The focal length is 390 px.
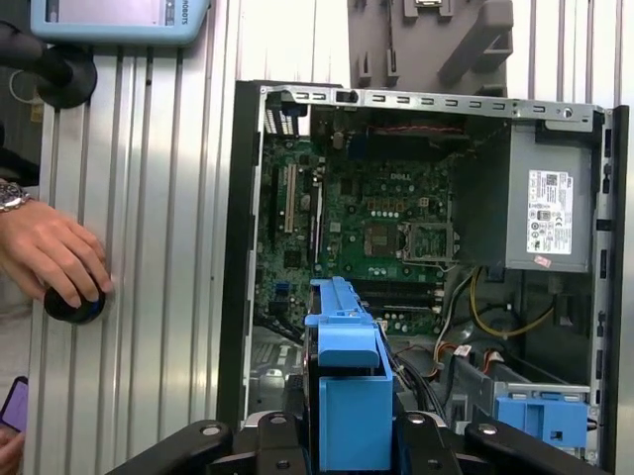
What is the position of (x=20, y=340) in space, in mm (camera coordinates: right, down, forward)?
(-553, 186, 730)

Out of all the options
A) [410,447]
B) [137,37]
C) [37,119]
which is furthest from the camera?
[37,119]

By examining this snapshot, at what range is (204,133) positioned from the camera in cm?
52.4

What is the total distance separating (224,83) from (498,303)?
0.47m

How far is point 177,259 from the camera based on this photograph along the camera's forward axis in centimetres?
51.8

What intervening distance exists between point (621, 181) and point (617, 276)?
8.7cm

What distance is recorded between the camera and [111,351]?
513 millimetres

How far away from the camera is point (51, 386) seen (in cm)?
51.0

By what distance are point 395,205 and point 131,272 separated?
14.02 inches

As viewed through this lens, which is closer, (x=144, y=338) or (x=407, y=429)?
(x=407, y=429)

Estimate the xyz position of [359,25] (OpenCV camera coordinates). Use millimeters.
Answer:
(59, -290, 522)

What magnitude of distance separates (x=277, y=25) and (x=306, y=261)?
32.3cm

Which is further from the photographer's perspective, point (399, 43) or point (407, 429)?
point (399, 43)

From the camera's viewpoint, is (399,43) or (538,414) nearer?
(538,414)

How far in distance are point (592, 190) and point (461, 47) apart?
214 millimetres

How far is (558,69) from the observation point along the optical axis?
1.750 feet

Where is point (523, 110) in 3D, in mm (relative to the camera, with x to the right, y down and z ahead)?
(191, -120, 356)

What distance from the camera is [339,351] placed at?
0.11 metres

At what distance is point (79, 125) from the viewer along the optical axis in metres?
0.52

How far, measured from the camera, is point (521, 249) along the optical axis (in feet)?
1.20

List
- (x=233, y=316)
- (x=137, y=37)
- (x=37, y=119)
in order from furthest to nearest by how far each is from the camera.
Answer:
(x=37, y=119), (x=137, y=37), (x=233, y=316)

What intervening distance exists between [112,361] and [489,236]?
19.17 inches

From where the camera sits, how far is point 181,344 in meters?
0.52
